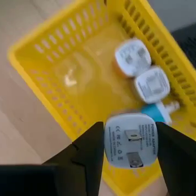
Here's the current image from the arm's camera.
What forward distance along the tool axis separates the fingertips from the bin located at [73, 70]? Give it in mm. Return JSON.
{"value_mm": 93}
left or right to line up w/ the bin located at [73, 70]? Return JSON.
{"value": "left"}
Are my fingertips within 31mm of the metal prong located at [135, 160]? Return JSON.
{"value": true}
